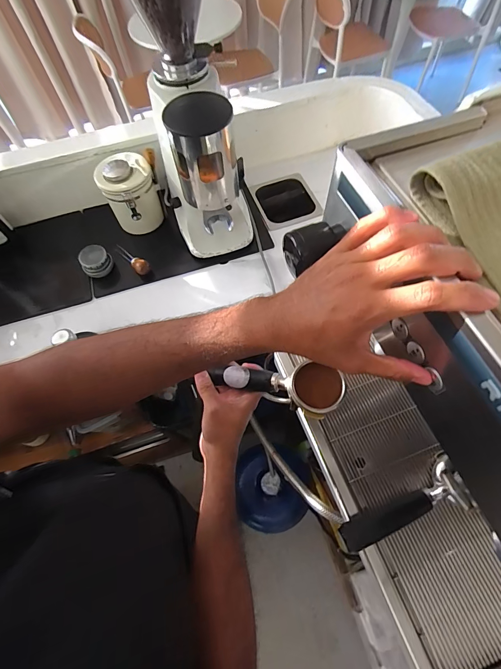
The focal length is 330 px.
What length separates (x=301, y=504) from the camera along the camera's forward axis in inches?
38.03

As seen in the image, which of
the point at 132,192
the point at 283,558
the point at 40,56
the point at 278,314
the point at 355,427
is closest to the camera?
the point at 278,314

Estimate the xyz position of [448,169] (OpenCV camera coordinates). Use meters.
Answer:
(0.148, -0.123, 0.250)

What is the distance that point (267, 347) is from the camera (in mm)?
287

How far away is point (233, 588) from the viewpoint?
0.356m

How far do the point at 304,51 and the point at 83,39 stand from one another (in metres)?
1.278

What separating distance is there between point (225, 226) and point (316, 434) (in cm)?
48.7

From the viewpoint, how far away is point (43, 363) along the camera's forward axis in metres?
0.307

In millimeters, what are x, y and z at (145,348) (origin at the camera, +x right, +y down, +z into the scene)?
(-93, 13, 297)

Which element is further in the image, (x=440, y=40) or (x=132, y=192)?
(x=440, y=40)

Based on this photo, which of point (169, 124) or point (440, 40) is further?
point (440, 40)

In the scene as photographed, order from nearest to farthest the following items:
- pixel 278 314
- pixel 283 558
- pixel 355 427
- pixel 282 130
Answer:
pixel 278 314
pixel 355 427
pixel 282 130
pixel 283 558

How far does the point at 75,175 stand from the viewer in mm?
758

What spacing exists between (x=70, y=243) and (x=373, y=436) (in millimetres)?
878

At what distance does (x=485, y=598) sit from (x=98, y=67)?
2.071 metres

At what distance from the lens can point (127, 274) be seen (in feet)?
2.784

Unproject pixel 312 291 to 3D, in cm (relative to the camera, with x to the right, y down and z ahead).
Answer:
(5.0, -3.4, 27.0)

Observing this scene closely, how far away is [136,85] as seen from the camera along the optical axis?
5.324 ft

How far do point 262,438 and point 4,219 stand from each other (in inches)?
30.99

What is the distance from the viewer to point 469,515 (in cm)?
47.8

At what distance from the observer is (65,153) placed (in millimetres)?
732

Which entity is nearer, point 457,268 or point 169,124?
point 457,268

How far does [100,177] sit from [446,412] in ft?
2.493
